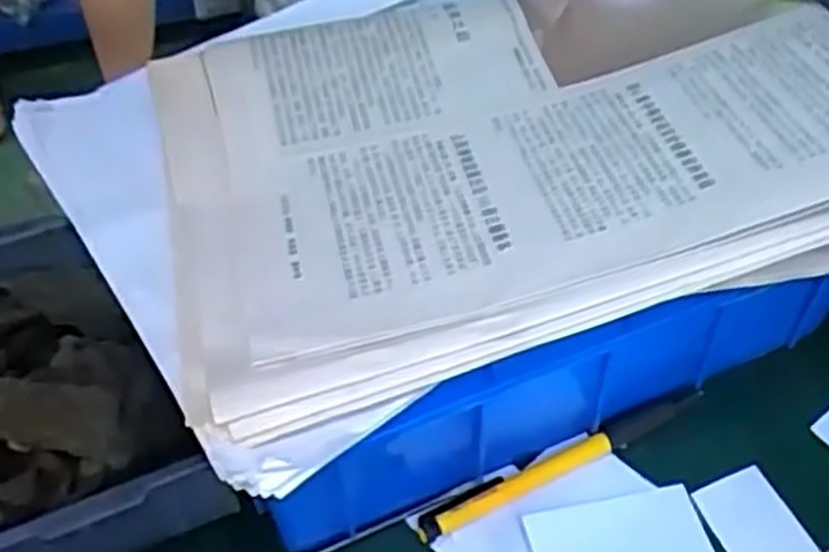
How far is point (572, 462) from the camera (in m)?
0.371
